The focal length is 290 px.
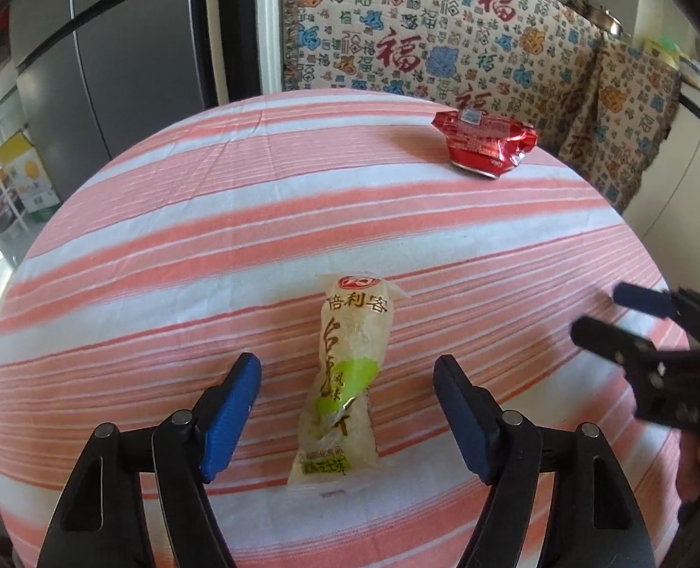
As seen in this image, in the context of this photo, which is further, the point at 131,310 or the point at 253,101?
the point at 253,101

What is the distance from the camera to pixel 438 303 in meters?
0.141

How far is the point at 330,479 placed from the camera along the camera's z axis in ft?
0.278

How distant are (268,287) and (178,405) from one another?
0.071 meters

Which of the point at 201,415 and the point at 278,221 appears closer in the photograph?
the point at 201,415

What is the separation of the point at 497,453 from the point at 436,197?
173 millimetres

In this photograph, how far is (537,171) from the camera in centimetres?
25.2

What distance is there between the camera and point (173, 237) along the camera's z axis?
0.519 feet

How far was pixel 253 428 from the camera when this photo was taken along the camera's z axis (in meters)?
0.100

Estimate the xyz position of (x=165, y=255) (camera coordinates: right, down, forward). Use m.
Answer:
(-0.109, -0.017, 0.149)

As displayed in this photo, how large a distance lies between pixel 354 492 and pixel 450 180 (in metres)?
0.216

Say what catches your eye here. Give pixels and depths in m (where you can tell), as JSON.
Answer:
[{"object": "crumpled red foil wrapper", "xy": [486, 143], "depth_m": 0.203}, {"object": "pale snack wrapper", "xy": [346, 381], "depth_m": 0.095}, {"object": "round table", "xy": [159, 254], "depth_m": 0.149}, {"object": "grey refrigerator", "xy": [112, 55]}]

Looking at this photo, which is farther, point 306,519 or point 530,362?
point 530,362

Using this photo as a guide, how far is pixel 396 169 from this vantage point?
0.216 m

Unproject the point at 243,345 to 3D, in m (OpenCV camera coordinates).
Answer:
(-0.047, 0.027, 0.121)

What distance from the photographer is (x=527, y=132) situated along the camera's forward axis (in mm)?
196

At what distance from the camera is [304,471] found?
0.084 metres

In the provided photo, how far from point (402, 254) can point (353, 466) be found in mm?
112
